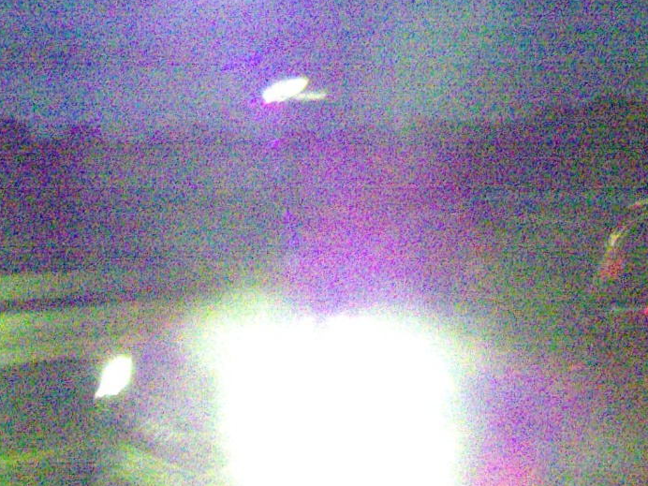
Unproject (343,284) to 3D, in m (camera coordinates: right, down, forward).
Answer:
(0.09, 0.19, 4.72)

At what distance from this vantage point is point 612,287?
4976mm

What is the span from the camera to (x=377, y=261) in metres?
5.12

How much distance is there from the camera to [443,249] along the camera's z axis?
15.7 feet

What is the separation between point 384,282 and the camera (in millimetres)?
4646

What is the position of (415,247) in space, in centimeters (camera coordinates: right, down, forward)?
(50, 2, 523)

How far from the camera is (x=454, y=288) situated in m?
5.50

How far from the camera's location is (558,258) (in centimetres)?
605

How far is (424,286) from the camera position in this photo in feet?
15.0

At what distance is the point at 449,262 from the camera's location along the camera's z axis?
510cm

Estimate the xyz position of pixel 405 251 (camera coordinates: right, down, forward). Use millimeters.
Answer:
(440, 41, 5127)

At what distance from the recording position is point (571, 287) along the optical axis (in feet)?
15.9
